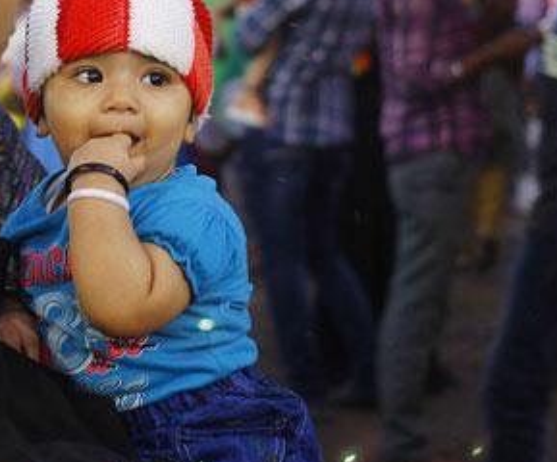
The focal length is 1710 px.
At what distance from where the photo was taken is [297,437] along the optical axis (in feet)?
7.59

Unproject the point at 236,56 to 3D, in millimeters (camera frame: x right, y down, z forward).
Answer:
(-211, -875, 8582)

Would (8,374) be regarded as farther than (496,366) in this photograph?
No

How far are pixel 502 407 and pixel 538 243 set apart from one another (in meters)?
0.49

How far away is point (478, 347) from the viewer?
8817mm

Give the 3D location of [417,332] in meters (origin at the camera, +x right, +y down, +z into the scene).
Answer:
(0.51, 0.37, 6.36)

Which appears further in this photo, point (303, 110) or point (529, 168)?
point (529, 168)

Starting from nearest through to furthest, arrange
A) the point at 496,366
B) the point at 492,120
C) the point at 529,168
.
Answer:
the point at 496,366, the point at 492,120, the point at 529,168

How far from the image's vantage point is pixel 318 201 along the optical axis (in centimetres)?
737

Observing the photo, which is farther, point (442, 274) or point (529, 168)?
point (529, 168)

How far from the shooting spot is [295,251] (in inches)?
288

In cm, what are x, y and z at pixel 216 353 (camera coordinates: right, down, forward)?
(-8, 16, 229)

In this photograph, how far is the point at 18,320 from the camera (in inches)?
92.1

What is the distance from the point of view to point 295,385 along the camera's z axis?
24.6ft

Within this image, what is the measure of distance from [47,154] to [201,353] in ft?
4.02

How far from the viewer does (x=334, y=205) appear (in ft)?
24.3

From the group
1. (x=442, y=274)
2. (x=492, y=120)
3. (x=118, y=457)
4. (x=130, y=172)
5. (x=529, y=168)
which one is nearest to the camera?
(x=118, y=457)

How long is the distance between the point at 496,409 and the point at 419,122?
166 cm

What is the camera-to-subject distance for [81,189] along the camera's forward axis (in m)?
2.23

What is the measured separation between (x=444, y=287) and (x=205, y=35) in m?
3.99

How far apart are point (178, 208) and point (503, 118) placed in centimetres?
893

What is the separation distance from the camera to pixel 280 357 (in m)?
8.06

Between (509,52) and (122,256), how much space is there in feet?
14.6
